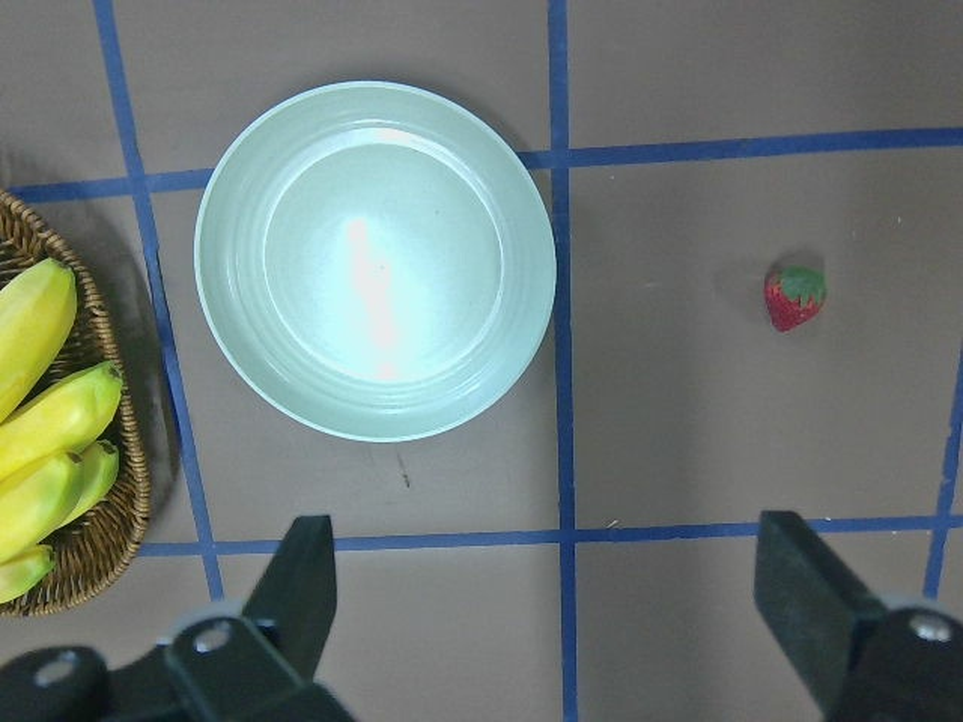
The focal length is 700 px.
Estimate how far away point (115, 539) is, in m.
0.431
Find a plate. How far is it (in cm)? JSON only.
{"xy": [376, 248], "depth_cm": 39.4}
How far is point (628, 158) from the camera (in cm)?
38.4
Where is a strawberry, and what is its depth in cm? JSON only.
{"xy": [793, 286], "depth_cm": 38.0}
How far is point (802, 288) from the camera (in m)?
0.379
